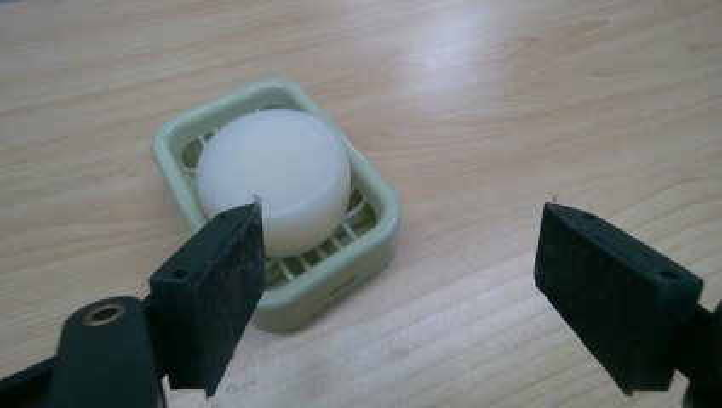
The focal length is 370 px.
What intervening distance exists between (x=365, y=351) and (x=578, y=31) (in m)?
0.296

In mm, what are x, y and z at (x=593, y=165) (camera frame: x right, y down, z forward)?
(141, -24, 223)

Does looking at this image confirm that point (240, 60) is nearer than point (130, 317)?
No

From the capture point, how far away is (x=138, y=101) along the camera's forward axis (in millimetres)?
243

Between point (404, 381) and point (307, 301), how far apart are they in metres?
0.055

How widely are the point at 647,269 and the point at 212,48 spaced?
0.293 m

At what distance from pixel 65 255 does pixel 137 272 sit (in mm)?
40

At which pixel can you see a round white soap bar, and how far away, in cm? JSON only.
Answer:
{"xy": [275, 179], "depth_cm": 14.9}

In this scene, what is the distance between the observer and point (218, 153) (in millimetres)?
155

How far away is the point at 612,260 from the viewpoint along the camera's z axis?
71mm

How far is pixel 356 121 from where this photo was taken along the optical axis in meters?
0.237

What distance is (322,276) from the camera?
5.88 inches

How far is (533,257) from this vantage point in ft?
0.624

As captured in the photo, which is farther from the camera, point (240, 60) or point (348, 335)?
point (240, 60)

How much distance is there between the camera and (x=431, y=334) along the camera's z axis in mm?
169

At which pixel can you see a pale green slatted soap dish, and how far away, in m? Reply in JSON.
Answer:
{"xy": [380, 230], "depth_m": 0.161}

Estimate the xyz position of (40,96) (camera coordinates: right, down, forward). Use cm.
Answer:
(-21.3, -7.2, 24.3)

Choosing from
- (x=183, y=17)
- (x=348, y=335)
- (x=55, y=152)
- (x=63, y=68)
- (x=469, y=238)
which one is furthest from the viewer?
(x=183, y=17)

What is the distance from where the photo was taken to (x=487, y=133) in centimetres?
23.5
